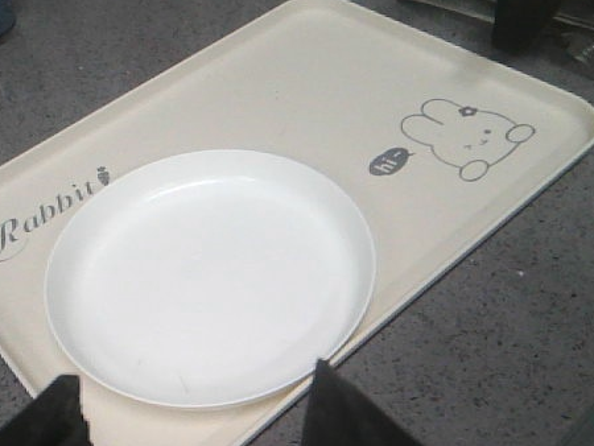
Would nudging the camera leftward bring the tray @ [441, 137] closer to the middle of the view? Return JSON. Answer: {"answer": "no"}
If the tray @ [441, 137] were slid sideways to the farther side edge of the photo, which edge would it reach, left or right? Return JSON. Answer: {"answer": "left"}
